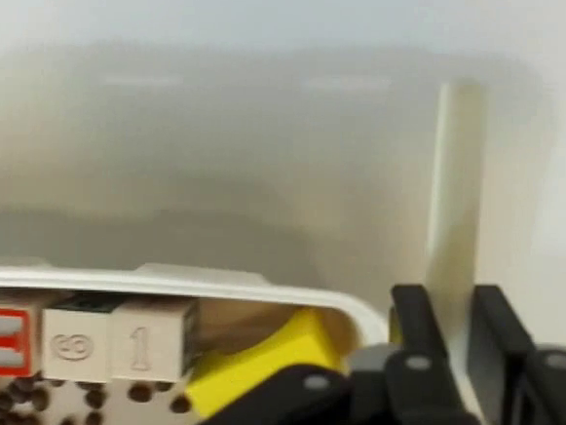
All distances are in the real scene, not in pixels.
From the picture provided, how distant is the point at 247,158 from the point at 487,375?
0.180 m

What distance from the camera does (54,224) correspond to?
32.5cm

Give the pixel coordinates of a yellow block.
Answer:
(266, 362)

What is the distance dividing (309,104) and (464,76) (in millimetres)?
63

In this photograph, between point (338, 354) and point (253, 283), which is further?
point (338, 354)

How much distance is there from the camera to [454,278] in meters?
0.167

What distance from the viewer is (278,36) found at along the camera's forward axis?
29.1cm

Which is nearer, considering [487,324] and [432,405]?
[432,405]

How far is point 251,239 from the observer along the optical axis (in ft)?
1.039

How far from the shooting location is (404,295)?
159mm

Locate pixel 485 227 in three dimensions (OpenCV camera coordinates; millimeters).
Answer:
(87, 7, 304)

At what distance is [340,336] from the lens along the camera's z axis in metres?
0.312

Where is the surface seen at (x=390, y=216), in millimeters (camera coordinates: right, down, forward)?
(46, 2, 307)

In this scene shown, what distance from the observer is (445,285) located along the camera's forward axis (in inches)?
6.60

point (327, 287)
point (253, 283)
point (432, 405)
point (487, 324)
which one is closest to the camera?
point (432, 405)

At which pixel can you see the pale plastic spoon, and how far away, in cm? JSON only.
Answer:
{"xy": [459, 176], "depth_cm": 16.3}

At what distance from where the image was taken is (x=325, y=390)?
0.115 metres

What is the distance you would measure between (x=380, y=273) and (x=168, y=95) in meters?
0.118

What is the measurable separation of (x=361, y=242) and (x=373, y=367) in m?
0.179
